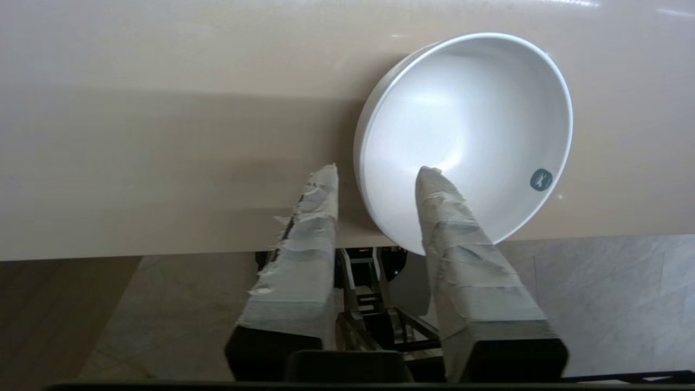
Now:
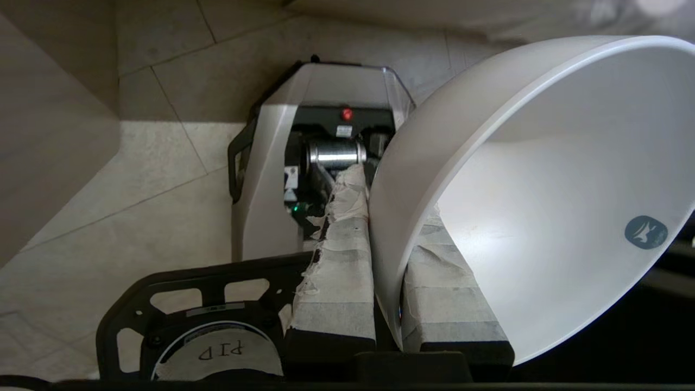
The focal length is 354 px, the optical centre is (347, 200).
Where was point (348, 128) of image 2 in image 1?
hidden
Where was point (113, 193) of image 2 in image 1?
hidden
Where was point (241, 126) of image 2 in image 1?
hidden
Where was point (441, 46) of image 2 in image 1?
hidden
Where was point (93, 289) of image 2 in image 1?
[144, 319]
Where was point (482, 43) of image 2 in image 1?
hidden
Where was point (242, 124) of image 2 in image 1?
hidden
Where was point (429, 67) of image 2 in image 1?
hidden
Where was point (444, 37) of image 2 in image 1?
hidden
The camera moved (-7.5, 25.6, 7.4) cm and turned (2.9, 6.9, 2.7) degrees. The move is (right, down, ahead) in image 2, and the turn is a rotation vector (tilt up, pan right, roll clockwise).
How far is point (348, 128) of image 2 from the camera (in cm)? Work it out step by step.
In image 1: hidden, so can't triangulate
Depth by eye ≈ 92.0 cm
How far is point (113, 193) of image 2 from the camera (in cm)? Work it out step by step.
In image 1: hidden, so can't triangulate
Depth by eye ≈ 100.7 cm
